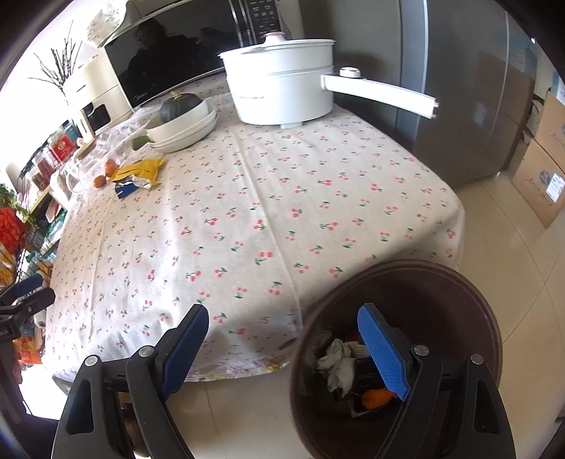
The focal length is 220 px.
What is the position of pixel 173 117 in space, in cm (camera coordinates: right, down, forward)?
(-23.3, -27.6, 35.4)

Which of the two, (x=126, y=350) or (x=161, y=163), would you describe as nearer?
(x=126, y=350)

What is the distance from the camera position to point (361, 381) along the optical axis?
317mm

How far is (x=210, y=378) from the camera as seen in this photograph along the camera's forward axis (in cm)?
32.5

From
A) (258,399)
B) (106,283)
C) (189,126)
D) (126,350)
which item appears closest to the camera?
(126,350)

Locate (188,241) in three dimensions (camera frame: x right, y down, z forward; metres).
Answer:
(-0.117, -0.009, 0.246)

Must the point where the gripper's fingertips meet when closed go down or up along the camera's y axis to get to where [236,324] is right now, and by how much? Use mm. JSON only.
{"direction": "down", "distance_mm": 34}

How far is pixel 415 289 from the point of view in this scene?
0.813ft

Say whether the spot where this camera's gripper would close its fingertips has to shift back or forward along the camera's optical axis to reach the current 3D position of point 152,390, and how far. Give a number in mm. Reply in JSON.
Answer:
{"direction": "back", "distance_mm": 81}

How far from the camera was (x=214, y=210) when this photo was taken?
0.269m

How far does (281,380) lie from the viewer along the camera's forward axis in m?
0.417

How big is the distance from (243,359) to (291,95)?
0.435 metres

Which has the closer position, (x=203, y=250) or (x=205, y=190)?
(x=203, y=250)

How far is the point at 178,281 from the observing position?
215 millimetres

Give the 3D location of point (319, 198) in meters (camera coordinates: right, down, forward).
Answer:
(0.042, -0.060, 0.254)

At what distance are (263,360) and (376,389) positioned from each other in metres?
0.212

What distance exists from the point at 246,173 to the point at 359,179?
0.531 feet

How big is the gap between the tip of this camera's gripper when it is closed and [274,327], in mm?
108

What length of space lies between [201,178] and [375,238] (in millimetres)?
274

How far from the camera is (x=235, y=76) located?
30.7cm

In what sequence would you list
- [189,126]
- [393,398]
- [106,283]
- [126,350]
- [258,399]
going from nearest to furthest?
[126,350] < [106,283] < [393,398] < [189,126] < [258,399]

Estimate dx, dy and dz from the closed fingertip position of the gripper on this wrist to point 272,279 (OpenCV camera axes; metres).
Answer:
(-0.012, -0.008, 0.070)

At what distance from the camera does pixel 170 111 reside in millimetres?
346

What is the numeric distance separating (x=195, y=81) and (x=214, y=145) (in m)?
0.287

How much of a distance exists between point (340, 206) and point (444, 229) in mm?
155

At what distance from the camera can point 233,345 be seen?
8.84 inches

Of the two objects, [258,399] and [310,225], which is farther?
[258,399]
